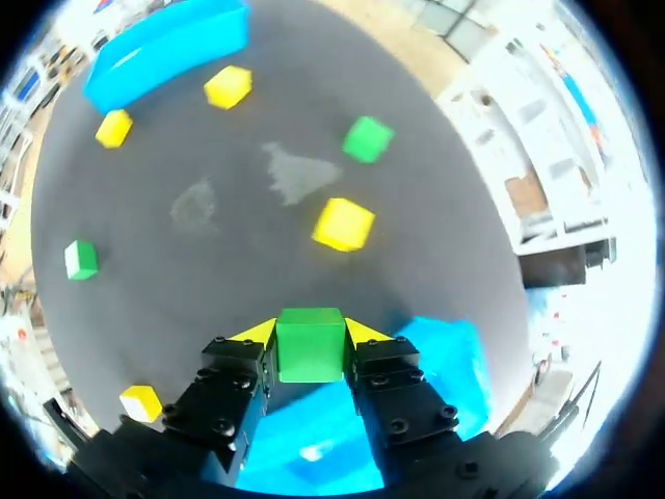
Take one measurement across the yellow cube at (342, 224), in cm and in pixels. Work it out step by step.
Real size ≈ 3.8 cm
Endpoints: (321, 216), (367, 235)
Apparent size = √((367 - 321)² + (235 - 216)²) = 50 px
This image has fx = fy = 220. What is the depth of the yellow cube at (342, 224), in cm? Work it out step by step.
Distance = focal length × real size / apparent size = 220 × 3.8 / 50 = 16.7 cm
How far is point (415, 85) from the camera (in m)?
0.237
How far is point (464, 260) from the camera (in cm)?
20.8
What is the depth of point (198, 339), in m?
0.156
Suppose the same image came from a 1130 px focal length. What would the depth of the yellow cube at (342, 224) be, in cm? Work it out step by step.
Distance = focal length × real size / apparent size = 1130 × 3.8 / 50 = 85.9 cm
